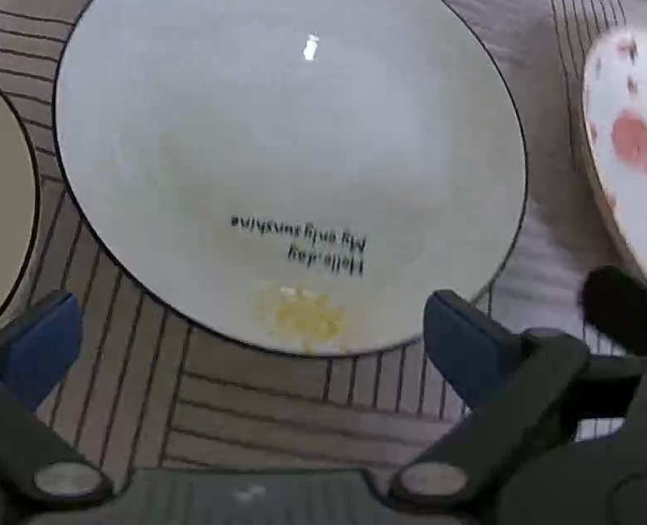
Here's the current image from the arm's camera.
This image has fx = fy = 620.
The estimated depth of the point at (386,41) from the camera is 0.291 metres.
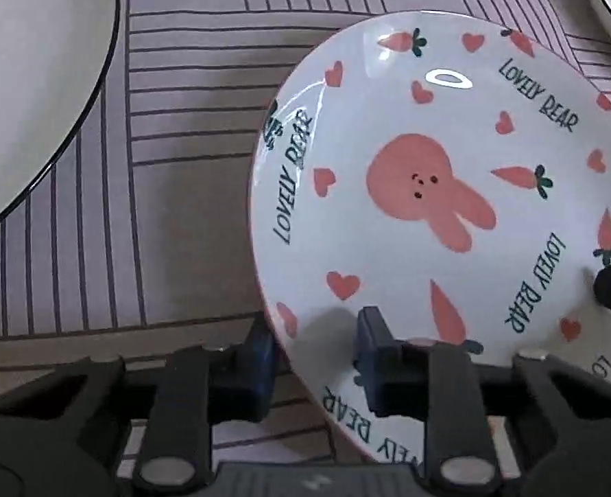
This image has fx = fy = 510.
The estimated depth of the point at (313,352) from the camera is 0.150 metres.
